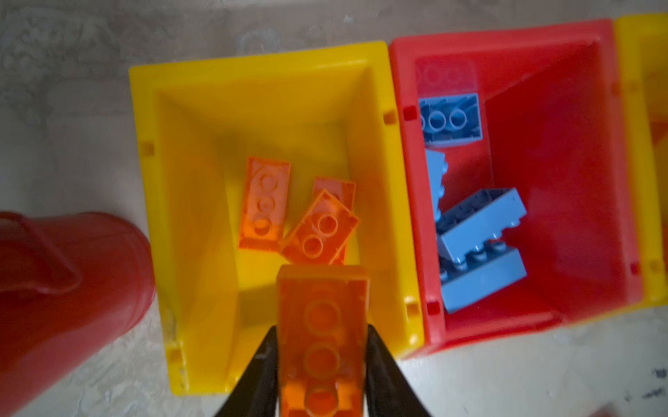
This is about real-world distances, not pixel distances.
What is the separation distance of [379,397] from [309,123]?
0.523 ft

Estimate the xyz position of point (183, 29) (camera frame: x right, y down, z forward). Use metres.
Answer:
(-0.106, -0.124, 0.180)

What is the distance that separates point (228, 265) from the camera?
16.8 cm

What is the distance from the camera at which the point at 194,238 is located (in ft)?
0.410

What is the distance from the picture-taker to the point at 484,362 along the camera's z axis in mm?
201

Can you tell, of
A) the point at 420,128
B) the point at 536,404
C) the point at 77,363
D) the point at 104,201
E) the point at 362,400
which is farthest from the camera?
the point at 536,404

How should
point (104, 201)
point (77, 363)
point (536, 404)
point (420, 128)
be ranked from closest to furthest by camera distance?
point (420, 128), point (77, 363), point (104, 201), point (536, 404)

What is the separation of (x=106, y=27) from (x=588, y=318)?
0.376 m

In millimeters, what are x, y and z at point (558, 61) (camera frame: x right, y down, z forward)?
(140, -77, 137)

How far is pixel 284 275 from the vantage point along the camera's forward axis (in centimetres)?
7.5

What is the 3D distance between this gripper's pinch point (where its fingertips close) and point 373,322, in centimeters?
8.8

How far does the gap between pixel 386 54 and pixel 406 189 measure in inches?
2.43

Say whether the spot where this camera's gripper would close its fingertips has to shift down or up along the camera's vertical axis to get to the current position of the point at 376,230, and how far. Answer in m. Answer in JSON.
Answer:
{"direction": "up", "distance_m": 0.035}

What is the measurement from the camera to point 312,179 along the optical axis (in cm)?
18.6

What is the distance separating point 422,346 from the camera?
0.384 ft

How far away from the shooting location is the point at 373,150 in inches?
4.96

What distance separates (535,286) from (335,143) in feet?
0.581

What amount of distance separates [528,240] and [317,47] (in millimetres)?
210

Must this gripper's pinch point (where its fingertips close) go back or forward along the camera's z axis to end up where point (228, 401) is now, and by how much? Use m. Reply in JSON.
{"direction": "back", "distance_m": 0.035}

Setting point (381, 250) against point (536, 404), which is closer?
point (381, 250)

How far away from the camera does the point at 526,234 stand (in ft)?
0.563

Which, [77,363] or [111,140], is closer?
[77,363]

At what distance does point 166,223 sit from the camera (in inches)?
4.12

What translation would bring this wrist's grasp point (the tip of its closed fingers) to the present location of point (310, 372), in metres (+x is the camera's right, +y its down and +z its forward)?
(-0.003, 0.002, -0.018)

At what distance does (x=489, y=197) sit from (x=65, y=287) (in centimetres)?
25.7

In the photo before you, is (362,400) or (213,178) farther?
(213,178)

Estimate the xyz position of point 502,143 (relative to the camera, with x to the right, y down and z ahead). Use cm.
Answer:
(14.2, -4.2, 18.3)
